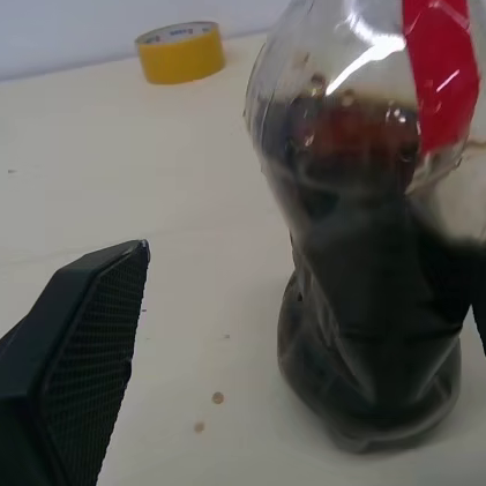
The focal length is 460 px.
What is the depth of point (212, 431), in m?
0.136
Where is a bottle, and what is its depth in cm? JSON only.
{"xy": [398, 231], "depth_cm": 7.7}
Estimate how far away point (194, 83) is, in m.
0.445
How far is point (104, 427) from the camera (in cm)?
7.5
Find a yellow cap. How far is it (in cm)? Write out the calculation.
Position in the image: (178, 53)
Edges: (141, 63), (221, 43)
Size in pixels = sqrt((221 - 141)^2 + (63 - 43)^2) = 82 px
True size ≈ 8.0 cm
Depth = focal length * true size / size in pixels = 460 * 8.0 / 82 = 44.9 cm
